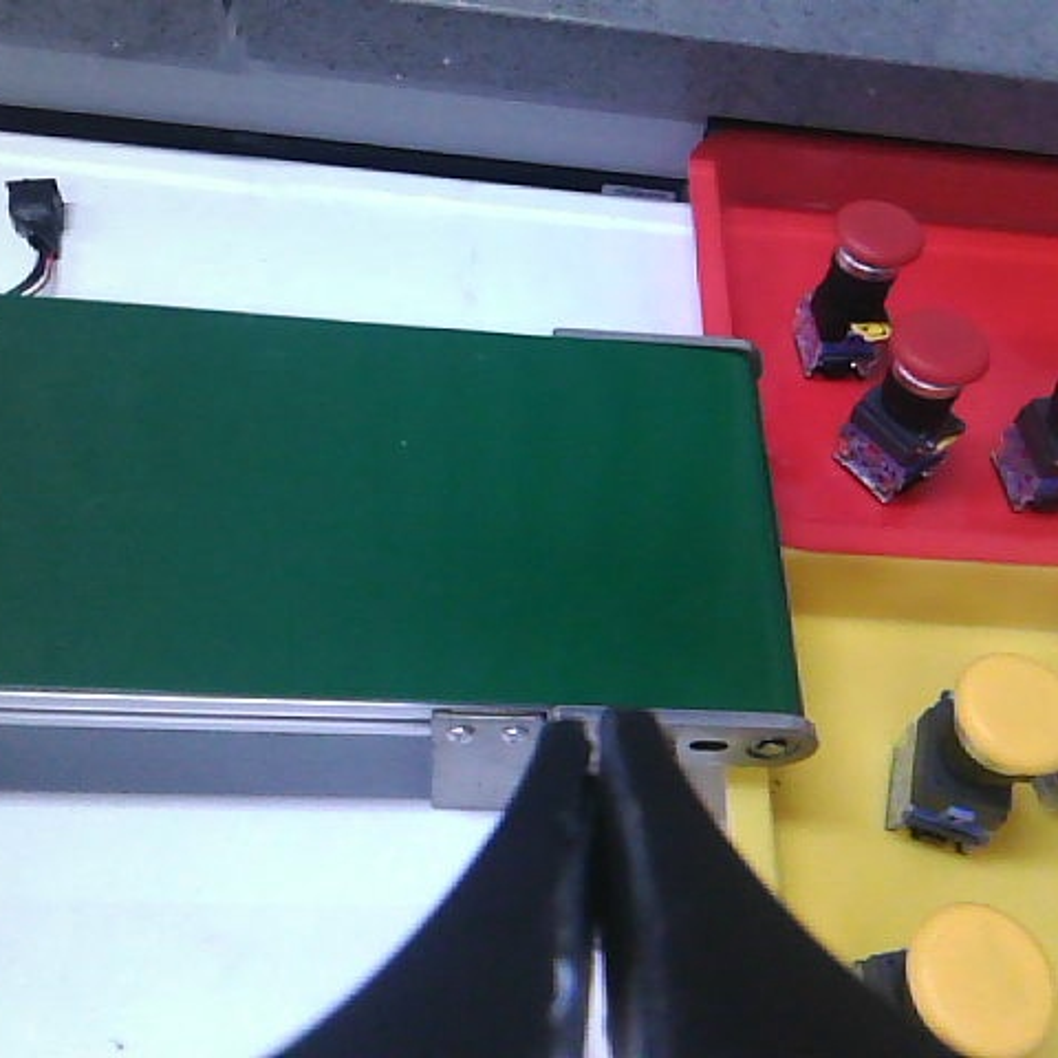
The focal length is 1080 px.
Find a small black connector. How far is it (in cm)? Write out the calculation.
Position in the image: (36, 203)
Endpoints: (36, 179), (36, 250)
Apparent size = 250 - 179 = 71 px
Physical size ≈ 3.3 cm
Distance from the camera = focal length * physical size / apparent size = 1080 * 3.3 / 71 = 50.2 cm
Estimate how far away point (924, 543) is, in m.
0.408
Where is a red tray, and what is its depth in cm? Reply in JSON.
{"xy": [1050, 252], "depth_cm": 56.7}
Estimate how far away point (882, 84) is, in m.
0.498
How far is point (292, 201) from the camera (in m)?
0.526
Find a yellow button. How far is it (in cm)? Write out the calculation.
Position in the image: (981, 979)
Endpoints: (907, 980), (1054, 980)
Apparent size = 1054 - 907 = 147 px
Physical size ≈ 3.7 cm
Distance from the camera = focal length * physical size / apparent size = 1080 * 3.7 / 147 = 27.2 cm
